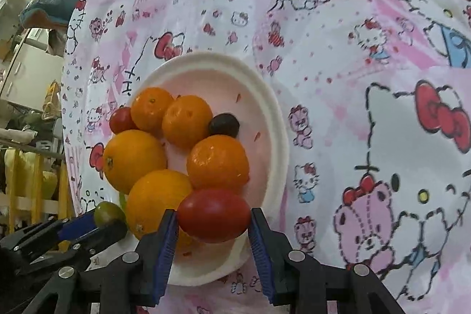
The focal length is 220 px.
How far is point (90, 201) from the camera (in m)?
0.249
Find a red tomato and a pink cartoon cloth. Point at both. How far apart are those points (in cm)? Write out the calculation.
Red tomato: pixel (212, 216), depth ≈ 10.8 cm
Pink cartoon cloth: pixel (375, 27), depth ≈ 10.3 cm
Gap in the image plane ≈ 16.4 cm
Depth gap = 10.8 - 10.3 = 0.5 cm
Straight-line distance = √(gap in the image plane² + depth gap²) = √(16.4² + 0.5²) = 16.4 cm
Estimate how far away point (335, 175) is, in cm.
11.8
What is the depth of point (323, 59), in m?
0.129
